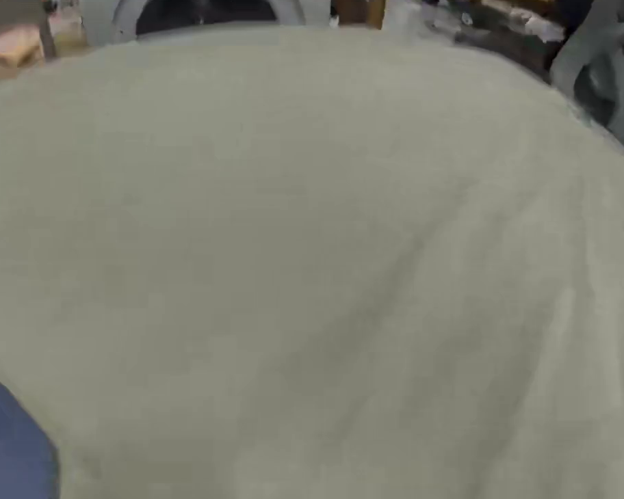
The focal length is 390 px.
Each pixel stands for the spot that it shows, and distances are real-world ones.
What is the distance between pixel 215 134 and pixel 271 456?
0.243 metres

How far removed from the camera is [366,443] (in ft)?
0.451

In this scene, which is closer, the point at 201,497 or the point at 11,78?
the point at 201,497

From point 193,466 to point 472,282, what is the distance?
0.561 ft

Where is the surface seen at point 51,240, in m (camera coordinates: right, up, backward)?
(-0.150, 0.013, -0.195)

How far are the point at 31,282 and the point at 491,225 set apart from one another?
0.283 m

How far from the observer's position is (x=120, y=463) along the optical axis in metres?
0.115

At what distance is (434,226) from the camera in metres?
0.240

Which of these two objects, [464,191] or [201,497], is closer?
[201,497]

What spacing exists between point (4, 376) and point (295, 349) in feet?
0.444

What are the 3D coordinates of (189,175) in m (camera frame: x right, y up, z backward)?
(-0.078, 0.051, -0.250)

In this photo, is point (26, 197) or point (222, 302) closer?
point (222, 302)

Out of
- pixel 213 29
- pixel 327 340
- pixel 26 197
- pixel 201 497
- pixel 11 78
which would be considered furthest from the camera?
pixel 213 29

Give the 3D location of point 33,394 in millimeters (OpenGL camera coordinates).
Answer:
(-117, -58, -127)

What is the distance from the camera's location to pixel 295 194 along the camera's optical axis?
0.243 m

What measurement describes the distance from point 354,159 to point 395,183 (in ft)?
0.117

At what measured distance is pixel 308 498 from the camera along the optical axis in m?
0.119

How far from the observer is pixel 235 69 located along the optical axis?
0.423 m

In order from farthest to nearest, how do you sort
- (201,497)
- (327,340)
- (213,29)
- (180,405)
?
1. (213,29)
2. (327,340)
3. (180,405)
4. (201,497)

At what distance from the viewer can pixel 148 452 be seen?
0.120 meters

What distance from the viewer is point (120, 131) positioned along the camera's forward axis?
0.297 meters

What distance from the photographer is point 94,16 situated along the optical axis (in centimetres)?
74.0

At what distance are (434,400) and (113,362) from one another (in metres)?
0.140
